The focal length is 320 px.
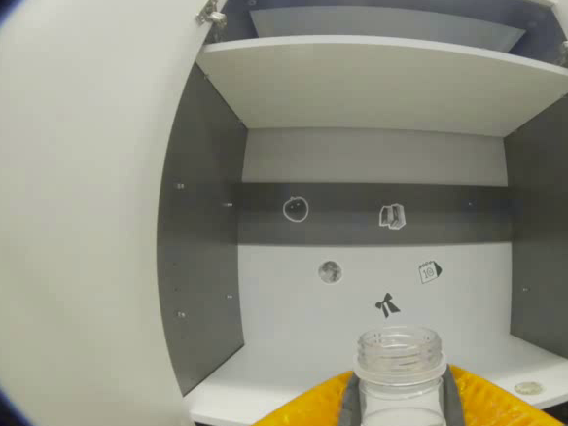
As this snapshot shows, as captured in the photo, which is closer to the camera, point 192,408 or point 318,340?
point 192,408

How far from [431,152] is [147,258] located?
1.617 feet

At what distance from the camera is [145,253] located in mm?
252

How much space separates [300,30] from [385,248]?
0.463 meters

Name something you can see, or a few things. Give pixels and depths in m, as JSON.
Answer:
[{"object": "open cabinet", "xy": [380, 86], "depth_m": 0.371}]

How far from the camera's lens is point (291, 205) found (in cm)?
54.0

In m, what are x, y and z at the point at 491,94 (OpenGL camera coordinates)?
(0.275, 0.196, -0.334)

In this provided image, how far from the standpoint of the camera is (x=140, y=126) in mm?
234

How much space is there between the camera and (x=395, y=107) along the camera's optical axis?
0.433m

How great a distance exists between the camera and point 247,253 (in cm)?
54.6

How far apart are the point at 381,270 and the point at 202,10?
1.666 feet

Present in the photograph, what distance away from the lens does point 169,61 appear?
250 millimetres

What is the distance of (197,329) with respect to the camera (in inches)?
14.50

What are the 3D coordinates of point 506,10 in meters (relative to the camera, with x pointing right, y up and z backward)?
(0.293, 0.363, -0.285)

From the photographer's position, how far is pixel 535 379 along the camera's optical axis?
0.789ft

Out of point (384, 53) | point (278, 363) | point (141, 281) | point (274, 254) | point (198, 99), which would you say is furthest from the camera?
point (274, 254)

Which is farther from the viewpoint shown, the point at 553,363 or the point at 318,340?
the point at 318,340

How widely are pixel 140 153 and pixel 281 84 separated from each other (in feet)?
0.777
